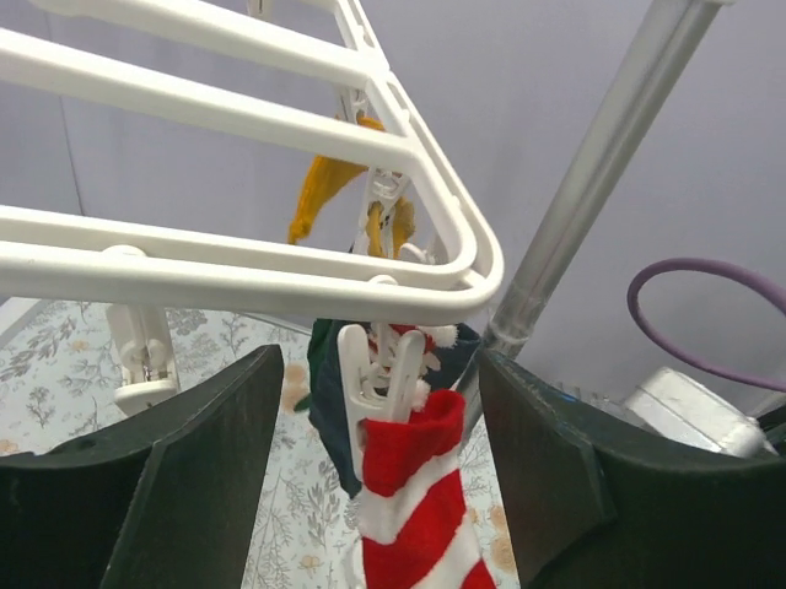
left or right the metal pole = right
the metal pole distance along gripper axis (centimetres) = 8.7
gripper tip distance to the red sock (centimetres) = 6.7
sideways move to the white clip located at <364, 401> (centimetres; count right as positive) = -0.6
